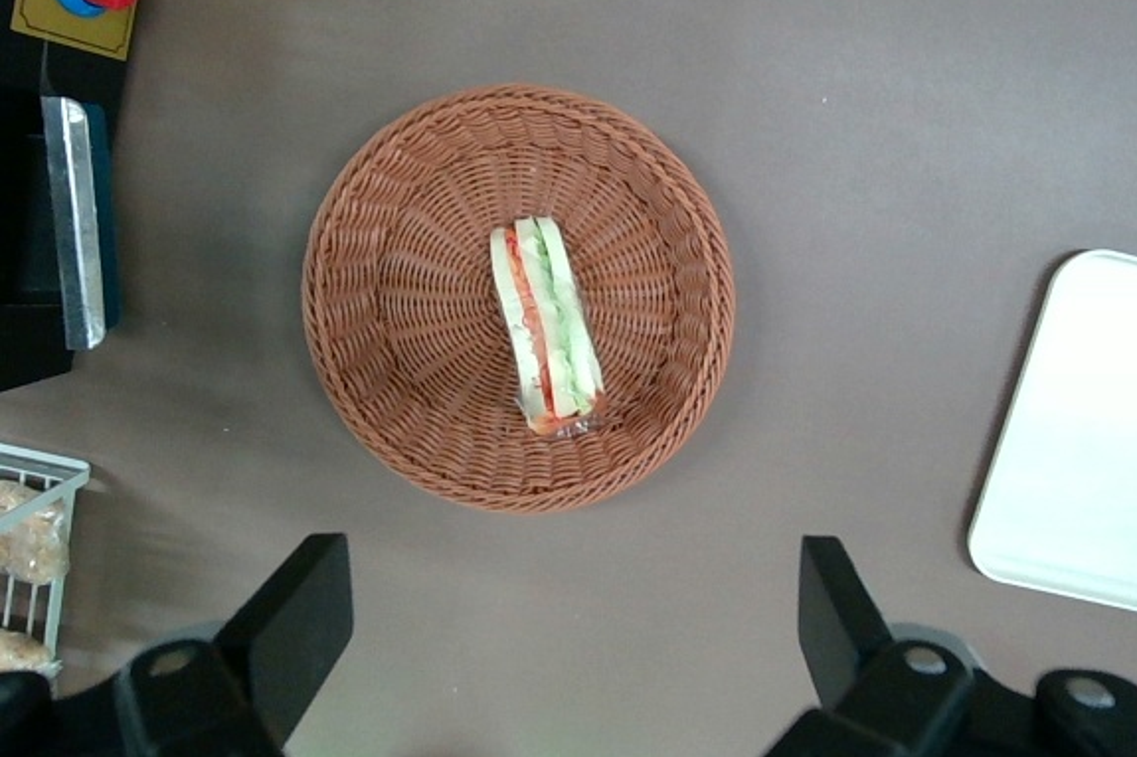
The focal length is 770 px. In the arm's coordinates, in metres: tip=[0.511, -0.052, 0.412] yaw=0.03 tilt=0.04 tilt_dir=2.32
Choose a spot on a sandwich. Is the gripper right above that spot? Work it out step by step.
Sandwich: at (546, 321)
Going straight down, the gripper lands at: (633, 299)
Error right in the image ≈ -0.054 m
Error up in the image ≈ -0.006 m
Image right, in the arm's axes = (cos(yaw), sin(yaw)) = (cos(0.03), sin(0.03)) = (1.000, 0.030)
Image up, in the arm's axes = (-sin(yaw), cos(yaw)) = (-0.030, 1.000)
Move = error right · image right + error up · image up = -0.054 · (1.000, 0.030) + (-0.006) · (-0.030, 1.000) = (-0.054, -0.008) m
Goal = tip + move = (0.511, -0.052) + (-0.054, -0.008) = (0.457, -0.060) m
Distance to move = √((-0.054)² + (-0.008)²) = 0.055 m
Lined up (within 0.02 m)? 0.055 ≥ 0.02, so no
